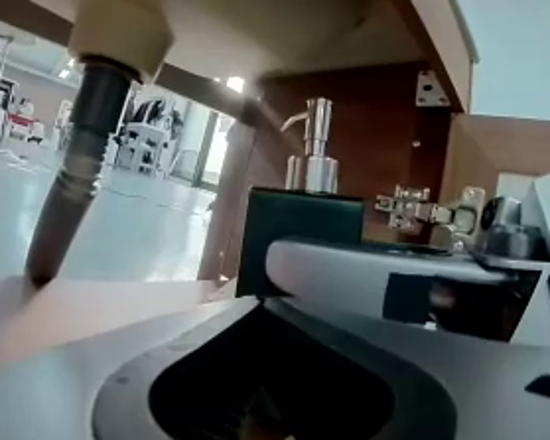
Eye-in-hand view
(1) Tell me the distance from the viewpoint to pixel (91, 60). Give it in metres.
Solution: 0.168 m
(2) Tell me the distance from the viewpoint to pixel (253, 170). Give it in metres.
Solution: 0.477 m
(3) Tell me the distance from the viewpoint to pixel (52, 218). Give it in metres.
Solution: 0.202 m
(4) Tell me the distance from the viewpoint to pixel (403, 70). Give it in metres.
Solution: 0.319 m
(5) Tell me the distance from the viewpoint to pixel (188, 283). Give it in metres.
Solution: 0.356 m
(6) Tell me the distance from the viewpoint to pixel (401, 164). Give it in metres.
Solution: 0.322 m
